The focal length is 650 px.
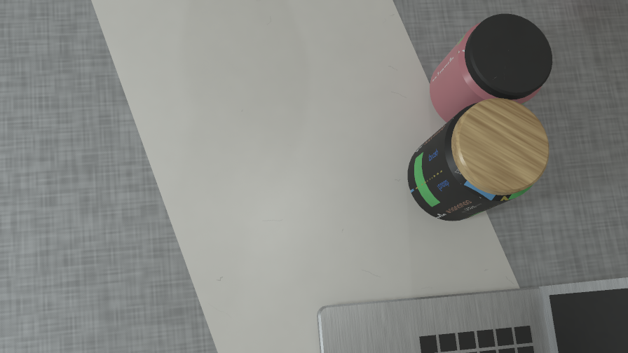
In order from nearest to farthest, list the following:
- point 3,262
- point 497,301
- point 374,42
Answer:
point 3,262
point 497,301
point 374,42

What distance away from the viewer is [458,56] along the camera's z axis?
1.936ft

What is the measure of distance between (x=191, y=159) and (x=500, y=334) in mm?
340

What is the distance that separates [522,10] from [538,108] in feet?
0.38

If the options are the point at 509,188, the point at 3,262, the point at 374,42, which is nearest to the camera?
the point at 509,188

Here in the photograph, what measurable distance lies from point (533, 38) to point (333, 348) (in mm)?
335

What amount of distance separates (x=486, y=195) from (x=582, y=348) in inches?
7.22

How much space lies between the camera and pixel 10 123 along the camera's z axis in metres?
0.60

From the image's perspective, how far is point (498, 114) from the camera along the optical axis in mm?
532

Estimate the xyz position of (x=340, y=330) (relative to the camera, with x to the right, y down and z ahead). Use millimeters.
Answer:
(24, 142, 595)

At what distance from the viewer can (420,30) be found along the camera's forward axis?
2.264 feet

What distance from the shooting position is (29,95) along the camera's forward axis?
0.61 m

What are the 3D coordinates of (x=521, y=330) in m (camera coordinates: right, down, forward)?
(0.199, 0.148, 0.619)

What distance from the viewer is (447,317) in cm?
61.3

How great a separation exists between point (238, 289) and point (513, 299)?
26.5 centimetres

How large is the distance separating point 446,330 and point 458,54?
0.26 meters

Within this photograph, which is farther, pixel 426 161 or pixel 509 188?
pixel 426 161

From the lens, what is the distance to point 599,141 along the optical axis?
692mm

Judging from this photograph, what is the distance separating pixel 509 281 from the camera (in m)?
0.64

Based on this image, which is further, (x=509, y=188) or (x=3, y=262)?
(x=3, y=262)

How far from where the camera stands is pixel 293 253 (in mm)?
617

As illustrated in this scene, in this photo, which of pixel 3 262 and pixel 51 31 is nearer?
pixel 3 262

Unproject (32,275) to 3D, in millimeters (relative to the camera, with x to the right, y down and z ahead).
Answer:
(-252, 89, 579)
